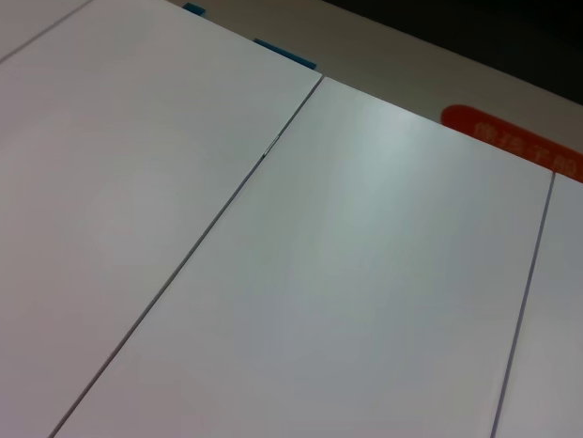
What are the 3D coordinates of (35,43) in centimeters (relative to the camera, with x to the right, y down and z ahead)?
(-38.8, -26.5, 87.3)

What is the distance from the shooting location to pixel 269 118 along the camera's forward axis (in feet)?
2.831

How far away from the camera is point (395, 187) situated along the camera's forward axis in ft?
2.690

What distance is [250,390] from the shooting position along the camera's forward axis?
601 millimetres

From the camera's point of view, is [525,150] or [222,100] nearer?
[222,100]

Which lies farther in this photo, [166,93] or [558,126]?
[558,126]

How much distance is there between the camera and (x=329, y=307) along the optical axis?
2.225 ft

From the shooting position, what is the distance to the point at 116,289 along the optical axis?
0.645 m

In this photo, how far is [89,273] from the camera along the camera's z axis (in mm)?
652

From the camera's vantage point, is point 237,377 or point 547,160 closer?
point 237,377

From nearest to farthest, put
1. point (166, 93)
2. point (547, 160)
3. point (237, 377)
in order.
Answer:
point (237, 377) → point (166, 93) → point (547, 160)

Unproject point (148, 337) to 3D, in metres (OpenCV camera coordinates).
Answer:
(-0.154, 0.128, 0.617)

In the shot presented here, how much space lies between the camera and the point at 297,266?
0.708m

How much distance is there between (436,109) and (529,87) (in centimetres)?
47.8

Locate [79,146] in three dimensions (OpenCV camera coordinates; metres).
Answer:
(-0.283, -0.097, 0.766)

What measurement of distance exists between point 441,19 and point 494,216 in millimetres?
1694

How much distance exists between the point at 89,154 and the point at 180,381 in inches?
13.35

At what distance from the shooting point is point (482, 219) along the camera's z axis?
2.653 feet

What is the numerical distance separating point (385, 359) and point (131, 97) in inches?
20.31

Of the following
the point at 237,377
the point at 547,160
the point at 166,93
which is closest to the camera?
the point at 237,377

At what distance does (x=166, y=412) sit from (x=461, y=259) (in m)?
0.418

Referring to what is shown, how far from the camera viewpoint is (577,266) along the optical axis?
2.570ft

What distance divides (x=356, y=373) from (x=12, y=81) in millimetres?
621
